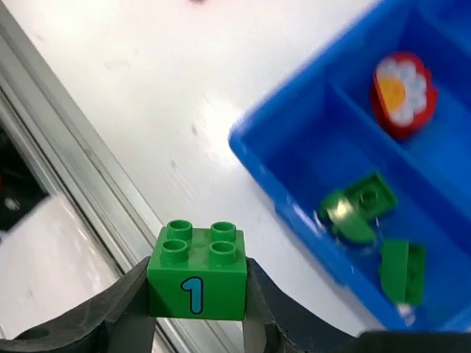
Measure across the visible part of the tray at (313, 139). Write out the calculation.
Real size ~ 20.5 cm
Edge pixels: (370, 11), (370, 311)
Size in the image = 311 - 11 = 300 px
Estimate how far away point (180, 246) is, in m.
0.131
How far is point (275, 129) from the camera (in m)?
0.301
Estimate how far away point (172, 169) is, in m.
0.380
